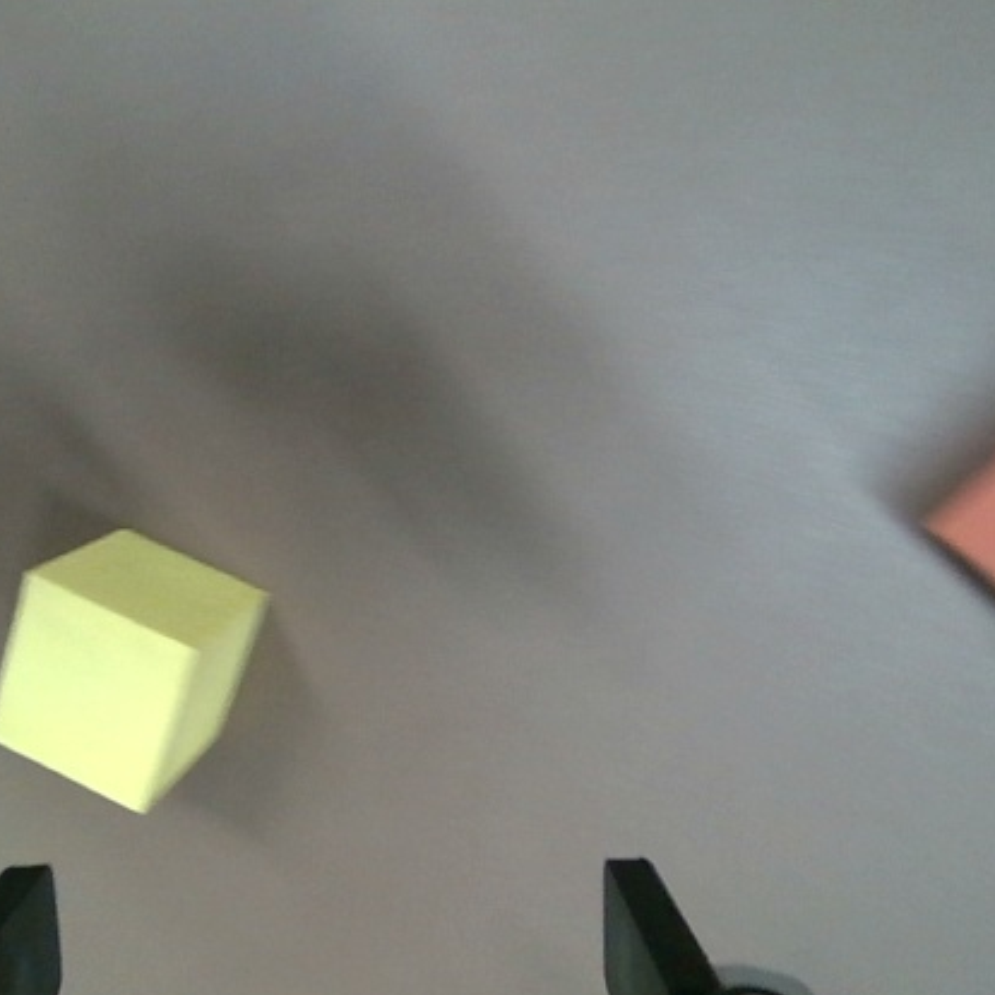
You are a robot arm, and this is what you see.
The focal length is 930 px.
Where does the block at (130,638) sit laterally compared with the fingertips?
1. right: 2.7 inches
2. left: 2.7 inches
2
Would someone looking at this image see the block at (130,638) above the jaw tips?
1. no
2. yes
2
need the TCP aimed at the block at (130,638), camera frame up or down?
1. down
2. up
2
